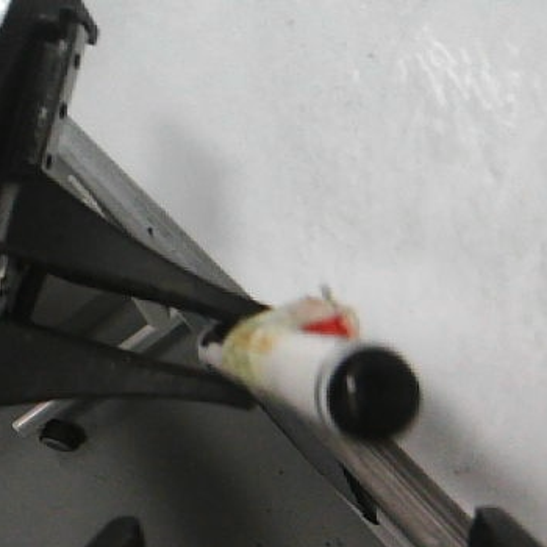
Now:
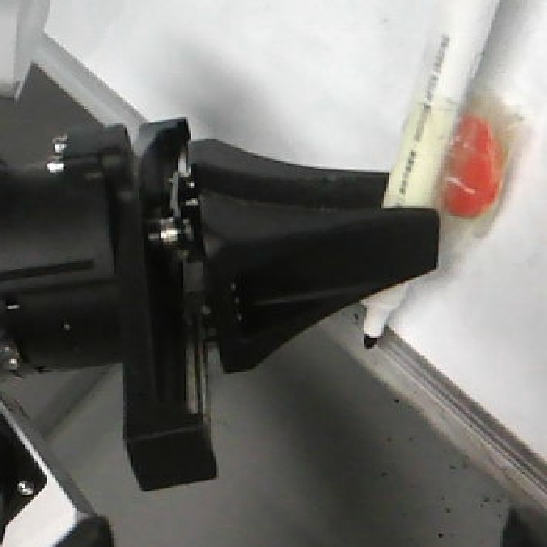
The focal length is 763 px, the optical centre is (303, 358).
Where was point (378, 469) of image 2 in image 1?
[254, 540]
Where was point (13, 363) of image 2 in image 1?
moved
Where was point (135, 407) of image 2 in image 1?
moved
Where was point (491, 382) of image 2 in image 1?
hidden
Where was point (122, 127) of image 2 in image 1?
moved
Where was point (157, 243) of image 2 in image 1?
moved
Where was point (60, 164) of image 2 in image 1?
moved
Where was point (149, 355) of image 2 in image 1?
moved
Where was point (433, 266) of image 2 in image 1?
moved
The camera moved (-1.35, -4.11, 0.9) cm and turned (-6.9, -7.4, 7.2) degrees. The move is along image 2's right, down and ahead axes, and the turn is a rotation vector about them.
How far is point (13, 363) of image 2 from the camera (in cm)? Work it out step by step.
Same point in image 1: it moved, so can't triangulate
Depth ≈ 21.8 cm
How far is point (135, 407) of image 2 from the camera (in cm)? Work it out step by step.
Same point in image 1: it moved, so can't triangulate
Depth ≈ 18.1 cm
